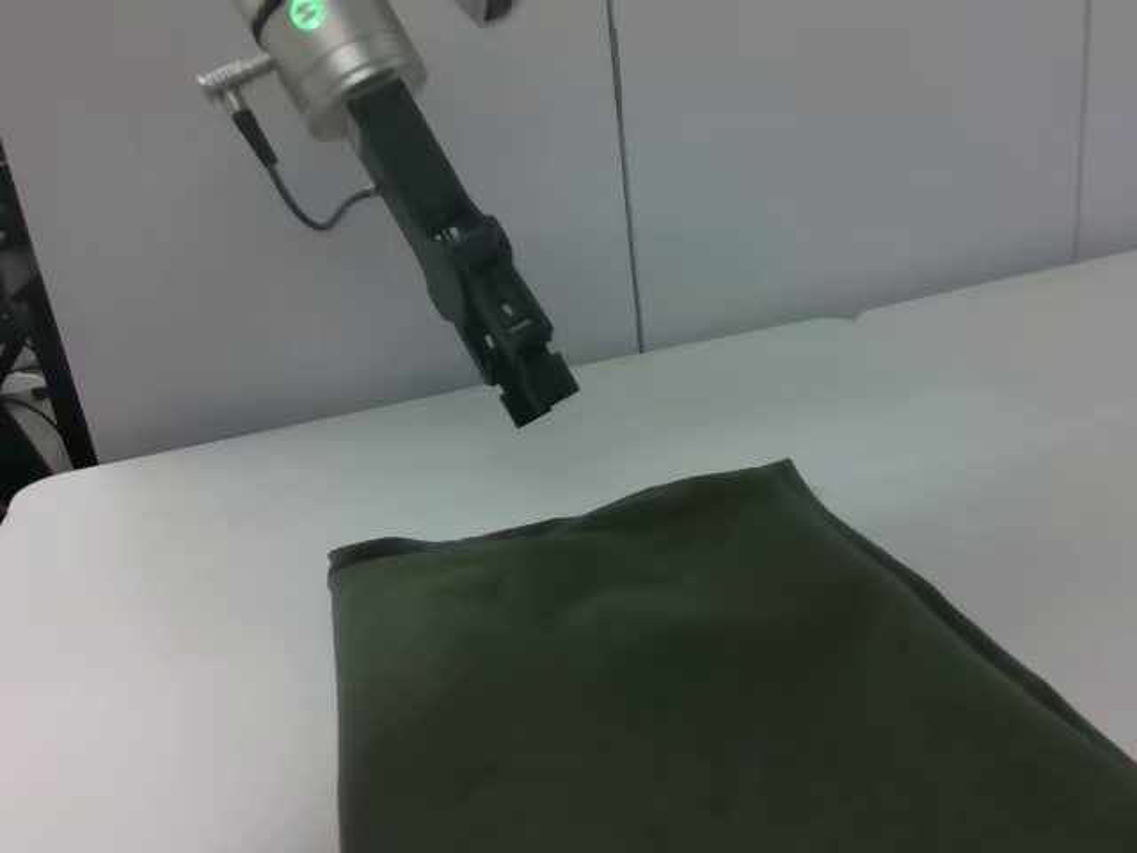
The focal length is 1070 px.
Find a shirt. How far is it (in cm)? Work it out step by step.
Location: (675, 676)
Endpoints: (336, 656), (1011, 656)
Span in the image = 1011 - 336 = 675 px
True span ≈ 26.0 cm
Depth = focal length × true span / span in the image = 1070 × 26.0 / 675 = 41.2 cm
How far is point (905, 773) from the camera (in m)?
0.34
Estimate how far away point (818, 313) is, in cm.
86.8
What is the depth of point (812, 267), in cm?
85.4
